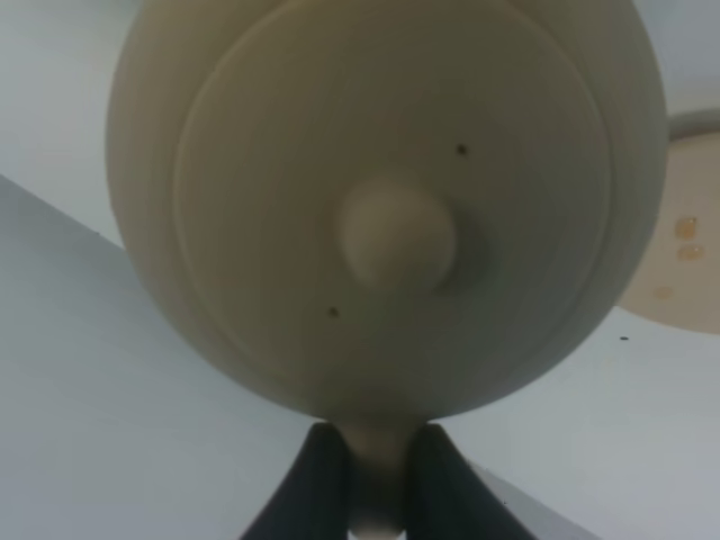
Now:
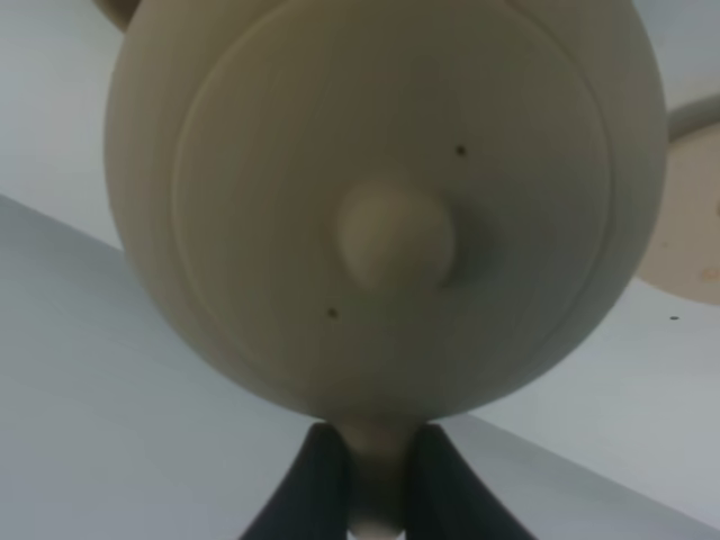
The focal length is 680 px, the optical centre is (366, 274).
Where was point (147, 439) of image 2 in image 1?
[89, 421]
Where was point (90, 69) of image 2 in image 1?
[82, 28]
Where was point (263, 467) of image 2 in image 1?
[205, 461]
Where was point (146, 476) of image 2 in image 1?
[84, 459]
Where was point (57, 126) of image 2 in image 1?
[39, 85]
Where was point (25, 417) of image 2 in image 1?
out of view
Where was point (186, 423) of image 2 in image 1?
[131, 409]
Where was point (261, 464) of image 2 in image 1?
[203, 458]
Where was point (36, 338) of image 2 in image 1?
out of view
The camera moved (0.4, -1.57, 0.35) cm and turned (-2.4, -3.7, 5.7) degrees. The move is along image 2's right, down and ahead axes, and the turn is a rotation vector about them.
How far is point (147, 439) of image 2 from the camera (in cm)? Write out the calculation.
Same point in image 1: (89, 421)
Lens distortion: small
Without the rotation = (89, 421) rotated by (2.4, 3.7, -5.7) degrees = (155, 412)
Parallax in y = 412 - 439 = -27 px
Pixels from centre = 412 - 274 = 138 px
Depth = (focal length × move down - pixels from centre × move ahead) / parallax = (680 × (-1.57) - 138 × 0.35) / (-27) = (-1067.6 - 48.3) / (-27) = -1115.9 / (-27) = 41.3 cm
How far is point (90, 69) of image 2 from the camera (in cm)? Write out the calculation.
Same point in image 1: (82, 28)
Lens distortion: small
Without the rotation = (82, 28) rotated by (2.4, 3.7, -5.7) degrees = (104, 29)
Parallax in y = 29 - 69 = -40 px
Pixels from centre = 29 - 274 = -245 px
Depth = (focal length × move down - pixels from centre × move ahead) / parallax = (680 × (-1.57) - (-245) × 0.35) / (-40) = (-1067.6 - (-85.75)) / (-40) = -981.85 / (-40) = 24.5 cm
